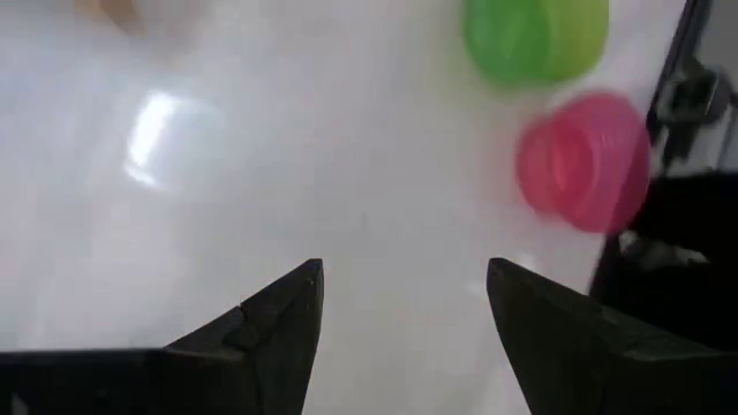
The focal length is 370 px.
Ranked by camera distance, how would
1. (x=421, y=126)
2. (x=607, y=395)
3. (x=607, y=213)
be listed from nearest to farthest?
(x=607, y=395)
(x=421, y=126)
(x=607, y=213)

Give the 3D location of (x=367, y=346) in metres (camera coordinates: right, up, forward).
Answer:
(-0.005, -0.115, 0.317)

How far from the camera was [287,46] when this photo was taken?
0.272 meters

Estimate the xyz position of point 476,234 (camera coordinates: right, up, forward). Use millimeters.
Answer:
(96, -21, 346)

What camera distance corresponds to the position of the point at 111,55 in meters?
0.233

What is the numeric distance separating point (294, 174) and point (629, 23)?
398mm

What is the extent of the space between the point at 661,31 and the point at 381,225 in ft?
1.316

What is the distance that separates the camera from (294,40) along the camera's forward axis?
0.897 feet

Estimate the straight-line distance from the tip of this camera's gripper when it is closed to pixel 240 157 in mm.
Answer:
196

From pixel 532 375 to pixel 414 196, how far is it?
24.1 centimetres

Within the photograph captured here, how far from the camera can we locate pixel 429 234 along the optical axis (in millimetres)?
327

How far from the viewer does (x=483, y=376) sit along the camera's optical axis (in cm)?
36.9

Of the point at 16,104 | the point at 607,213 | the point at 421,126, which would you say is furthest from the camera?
the point at 607,213

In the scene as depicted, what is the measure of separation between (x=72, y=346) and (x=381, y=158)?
0.247 meters

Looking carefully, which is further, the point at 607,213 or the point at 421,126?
the point at 607,213

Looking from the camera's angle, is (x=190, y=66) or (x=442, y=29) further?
(x=442, y=29)

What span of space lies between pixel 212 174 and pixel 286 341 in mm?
215

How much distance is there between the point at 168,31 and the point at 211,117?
0.060 m

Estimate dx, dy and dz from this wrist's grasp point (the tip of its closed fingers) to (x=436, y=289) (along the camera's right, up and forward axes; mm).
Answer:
(47, -52, 226)

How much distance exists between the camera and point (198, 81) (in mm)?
252

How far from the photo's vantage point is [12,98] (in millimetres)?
217

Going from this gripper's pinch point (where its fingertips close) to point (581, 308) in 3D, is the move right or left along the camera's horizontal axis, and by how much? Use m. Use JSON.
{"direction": "right", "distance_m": 0.031}

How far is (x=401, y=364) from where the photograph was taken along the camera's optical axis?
1.087 feet

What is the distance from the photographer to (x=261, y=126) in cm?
26.9

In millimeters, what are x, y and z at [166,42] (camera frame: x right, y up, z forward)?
(-136, 112, 244)

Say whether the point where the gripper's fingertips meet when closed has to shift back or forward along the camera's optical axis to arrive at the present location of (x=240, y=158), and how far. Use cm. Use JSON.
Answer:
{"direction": "forward", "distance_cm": 15.6}

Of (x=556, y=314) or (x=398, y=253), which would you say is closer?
(x=556, y=314)
